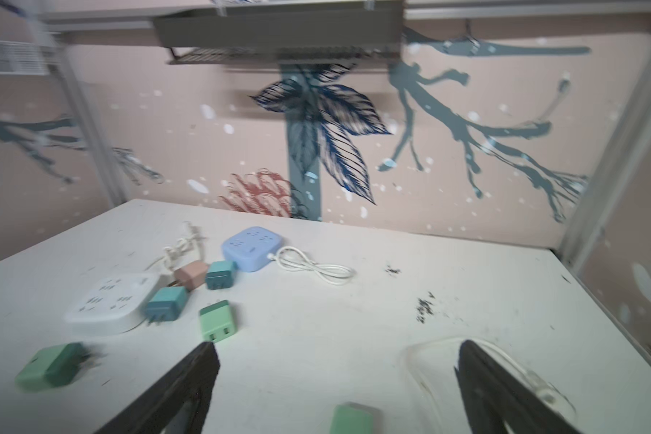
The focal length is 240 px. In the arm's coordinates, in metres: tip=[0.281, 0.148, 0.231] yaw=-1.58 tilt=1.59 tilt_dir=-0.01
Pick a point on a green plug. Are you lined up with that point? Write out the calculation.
Green plug: pixel (352, 418)
Where the gripper would land, going straight down: below the image
Gap right in the image ≈ 0.018 m
Gap up in the image ≈ 0.073 m
Image right, in the arm's axes = (cos(yaw), sin(yaw)) = (cos(-1.58), sin(-1.58)) = (-0.009, -1.000)
Image up, in the arm's axes = (-sin(yaw), cos(yaw)) = (1.000, -0.009)
Move = gap right × image right + gap up × image up = 0.018 × (-0.009, -1.000) + 0.073 × (1.000, -0.009) = (0.073, -0.019) m
New position = tip + move = (0.281, 0.148) + (0.073, -0.019) = (0.354, 0.129) m
Distance to move = √(0.073² + (-0.019)²) = 0.075 m
Lined up (within 0.02 m)? 0.075 ≥ 0.02, so no
